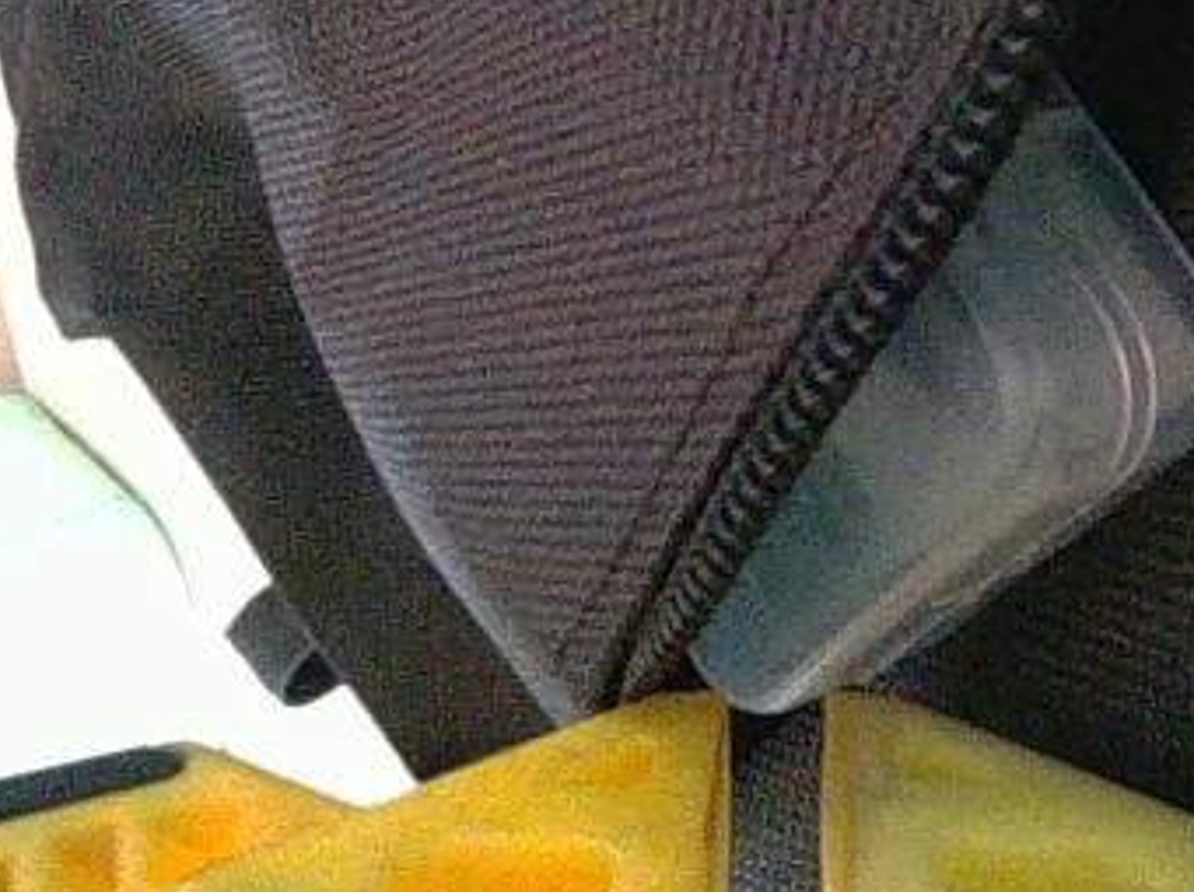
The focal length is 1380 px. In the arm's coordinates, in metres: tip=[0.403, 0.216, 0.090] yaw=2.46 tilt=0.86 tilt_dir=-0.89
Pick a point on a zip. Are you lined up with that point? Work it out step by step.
Zip: pixel (1041, 19)
Going straight down, the gripper lands at: (776, 757)
Offset right in the picture ≈ 0.020 m
Offset up in the picture ≈ 0.053 m
Picture right, in the arm's axes = (cos(yaw), sin(yaw)) = (cos(2.46), sin(2.46)) = (-0.777, 0.630)
Picture up, in the arm's axes = (-sin(yaw), cos(yaw)) = (-0.630, -0.777)
Move = offset right × picture right + offset up × picture up = 0.020 × (-0.777, 0.630) + 0.053 × (-0.630, -0.777) = (-0.049, -0.029) m
Goal = tip + move = (0.403, 0.216) + (-0.049, -0.029) = (0.354, 0.187) m
Length of the move = √((-0.049)² + (-0.029)²) = 0.057 m
Lined up (within 0.02 m)? 0.057 ≥ 0.02, so no
